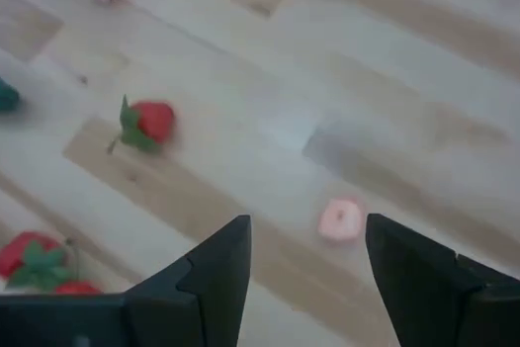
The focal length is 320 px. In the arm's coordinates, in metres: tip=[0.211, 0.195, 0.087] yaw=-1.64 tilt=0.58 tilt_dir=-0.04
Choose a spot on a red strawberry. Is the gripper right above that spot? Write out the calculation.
Red strawberry: pixel (8, 257)
Where the gripper would land: (297, 233)
Offset right in the picture ≈ -0.172 m
Offset up in the picture ≈ -0.016 m
Picture right, in the arm's axes = (cos(yaw), sin(yaw)) = (cos(-1.64), sin(-1.64)) = (-0.069, -0.998)
Picture up, in the arm's axes = (-sin(yaw), cos(yaw)) = (0.998, -0.069)
Move = offset right * picture right + offset up * picture up = -0.172 * (-0.069, -0.998) + (-0.016) * (0.998, -0.069) = (-0.004, 0.173) m
Target = tip + move = (0.211, 0.195) + (-0.004, 0.173) = (0.207, 0.368) m
Length of the move = sqrt((-0.004)^2 + 0.173^2) = 0.173 m
Lined up (within 0.02 m)? 0.173 >= 0.02, so no
